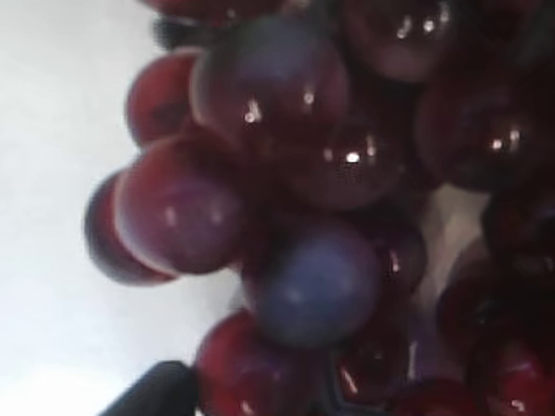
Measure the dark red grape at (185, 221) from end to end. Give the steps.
Physical size ~ 1.7 cm
Edge pixels: (162, 139), (200, 272)
Size in the image = sqrt((200 - 162)**2 + (272 - 139)**2) = 138 px
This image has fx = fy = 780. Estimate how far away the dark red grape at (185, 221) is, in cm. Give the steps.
Distance = focal length * physical size / size in the image = 780 * 1.7 / 138 = 9.6 cm
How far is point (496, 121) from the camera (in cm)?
9.6
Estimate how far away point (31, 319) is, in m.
0.139
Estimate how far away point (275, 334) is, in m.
0.105
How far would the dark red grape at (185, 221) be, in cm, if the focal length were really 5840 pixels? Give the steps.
Distance = focal length * physical size / size in the image = 5840 * 1.7 / 138 = 71.9 cm
